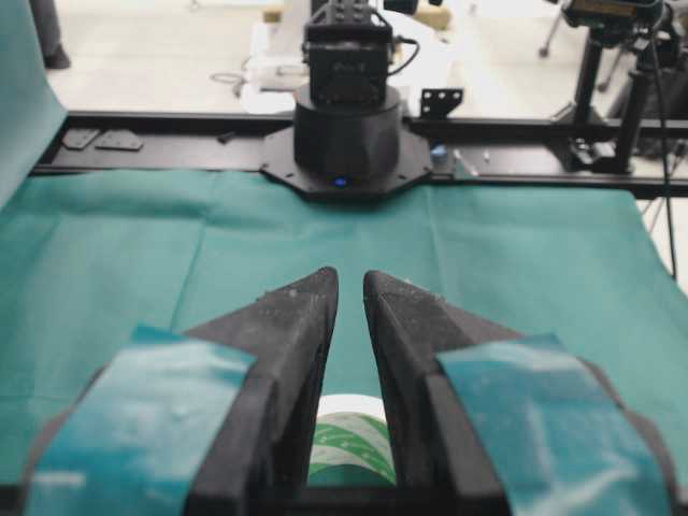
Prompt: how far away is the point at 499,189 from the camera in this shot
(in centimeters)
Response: Approximately 75.0 cm.

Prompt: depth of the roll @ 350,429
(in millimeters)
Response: Looks like 443 mm.

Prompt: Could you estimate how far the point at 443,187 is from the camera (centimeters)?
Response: Looks like 75.0 cm.

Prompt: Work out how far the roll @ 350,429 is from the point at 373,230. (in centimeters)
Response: Looks like 27.4 cm.

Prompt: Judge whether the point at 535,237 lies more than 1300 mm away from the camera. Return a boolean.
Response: false

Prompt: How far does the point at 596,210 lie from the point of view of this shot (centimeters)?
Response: Maybe 71.9 cm.

